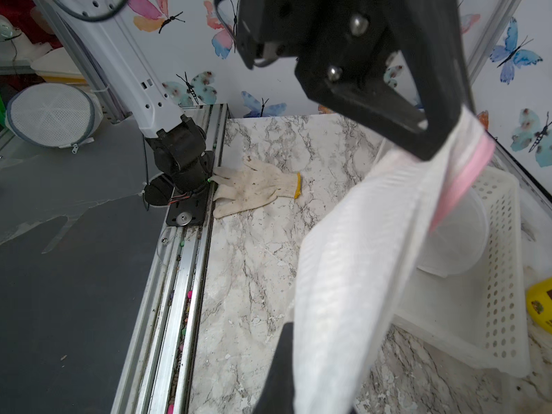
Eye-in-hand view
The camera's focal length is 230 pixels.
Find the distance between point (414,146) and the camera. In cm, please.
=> 8.8cm from the camera.
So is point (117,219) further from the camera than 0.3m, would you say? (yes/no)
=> yes
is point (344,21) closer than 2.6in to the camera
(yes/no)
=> no
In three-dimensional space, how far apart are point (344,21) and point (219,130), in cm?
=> Roughly 60.5cm.
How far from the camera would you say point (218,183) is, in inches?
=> Close to 20.6in.
